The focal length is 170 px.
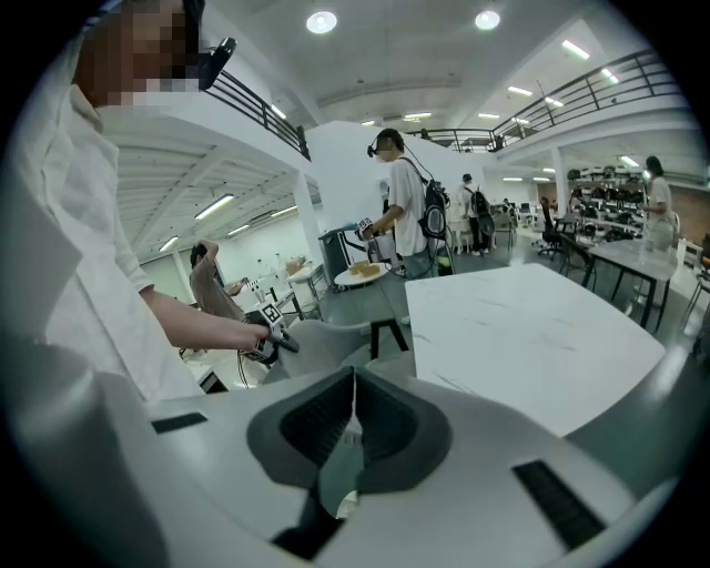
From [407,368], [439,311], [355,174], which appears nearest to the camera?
[439,311]

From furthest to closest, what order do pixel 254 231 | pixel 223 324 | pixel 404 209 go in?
pixel 254 231 → pixel 404 209 → pixel 223 324

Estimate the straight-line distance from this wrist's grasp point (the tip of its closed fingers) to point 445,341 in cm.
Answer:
36.3

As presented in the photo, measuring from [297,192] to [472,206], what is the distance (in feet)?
11.489

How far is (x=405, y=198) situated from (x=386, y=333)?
3.954ft

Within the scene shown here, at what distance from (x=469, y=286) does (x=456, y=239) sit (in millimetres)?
3460

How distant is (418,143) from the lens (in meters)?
2.935

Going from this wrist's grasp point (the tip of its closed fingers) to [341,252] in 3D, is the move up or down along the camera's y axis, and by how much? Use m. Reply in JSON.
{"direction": "up", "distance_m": 0.581}

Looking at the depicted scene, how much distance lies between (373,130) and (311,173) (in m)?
1.711

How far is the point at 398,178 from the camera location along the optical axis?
919 millimetres

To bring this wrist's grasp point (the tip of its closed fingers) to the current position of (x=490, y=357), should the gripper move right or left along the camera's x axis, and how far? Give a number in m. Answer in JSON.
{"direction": "right", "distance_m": 0.295}

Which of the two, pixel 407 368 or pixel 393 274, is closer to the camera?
pixel 407 368

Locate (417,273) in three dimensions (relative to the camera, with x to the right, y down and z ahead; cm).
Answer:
(42.9, -7.8, 115.0)

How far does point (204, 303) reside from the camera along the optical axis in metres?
1.034

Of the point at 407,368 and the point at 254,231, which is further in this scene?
the point at 254,231

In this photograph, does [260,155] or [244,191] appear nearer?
[260,155]

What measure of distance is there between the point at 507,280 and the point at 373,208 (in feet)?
11.122

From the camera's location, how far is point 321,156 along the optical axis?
3222 mm

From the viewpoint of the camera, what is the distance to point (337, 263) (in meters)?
2.783

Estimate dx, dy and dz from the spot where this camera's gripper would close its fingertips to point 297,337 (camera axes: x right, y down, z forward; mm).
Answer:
(-205, 137, 453)

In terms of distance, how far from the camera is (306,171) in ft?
9.948

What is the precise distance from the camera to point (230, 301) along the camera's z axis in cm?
121.9

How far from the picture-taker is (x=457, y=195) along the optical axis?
316.9 centimetres

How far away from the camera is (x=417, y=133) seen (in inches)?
159.44

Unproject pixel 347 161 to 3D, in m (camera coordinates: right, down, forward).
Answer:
(-0.216, -2.730, 3.210)

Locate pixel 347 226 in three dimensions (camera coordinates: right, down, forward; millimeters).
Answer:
(-158, -936, 2625)

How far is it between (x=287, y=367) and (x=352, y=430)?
0.832 feet
